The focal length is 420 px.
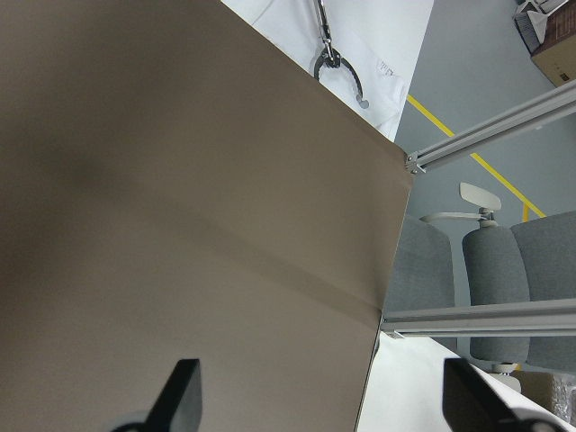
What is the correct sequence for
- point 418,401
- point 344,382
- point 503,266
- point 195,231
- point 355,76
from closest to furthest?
point 195,231
point 344,382
point 418,401
point 355,76
point 503,266

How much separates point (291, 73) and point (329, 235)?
0.241 meters

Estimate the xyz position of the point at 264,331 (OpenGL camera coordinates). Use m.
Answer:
(-0.030, -0.141, -0.500)

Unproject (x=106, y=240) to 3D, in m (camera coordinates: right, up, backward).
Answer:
(-0.189, -0.027, -0.432)

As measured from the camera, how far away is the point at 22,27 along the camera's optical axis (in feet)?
1.427

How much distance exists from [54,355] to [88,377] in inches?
1.47

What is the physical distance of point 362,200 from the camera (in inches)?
24.97

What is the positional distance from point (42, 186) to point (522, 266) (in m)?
1.262

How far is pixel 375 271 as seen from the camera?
2.037ft

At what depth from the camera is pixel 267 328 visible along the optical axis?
0.504 meters

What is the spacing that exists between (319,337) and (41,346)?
312 millimetres

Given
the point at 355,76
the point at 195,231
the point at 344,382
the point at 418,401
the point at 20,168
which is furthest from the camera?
the point at 355,76

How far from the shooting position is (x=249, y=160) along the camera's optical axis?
21.41 inches

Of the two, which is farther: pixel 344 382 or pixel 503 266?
pixel 503 266

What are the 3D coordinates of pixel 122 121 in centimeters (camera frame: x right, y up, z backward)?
(-18.7, 10.5, -46.9)

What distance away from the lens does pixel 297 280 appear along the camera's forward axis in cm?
54.5

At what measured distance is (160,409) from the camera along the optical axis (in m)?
0.108

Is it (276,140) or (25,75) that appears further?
(276,140)

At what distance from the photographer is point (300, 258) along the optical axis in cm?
55.4

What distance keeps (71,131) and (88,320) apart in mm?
197

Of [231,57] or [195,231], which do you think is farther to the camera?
[231,57]

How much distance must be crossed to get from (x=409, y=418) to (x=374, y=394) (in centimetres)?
7.9

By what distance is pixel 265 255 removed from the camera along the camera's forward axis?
0.528m
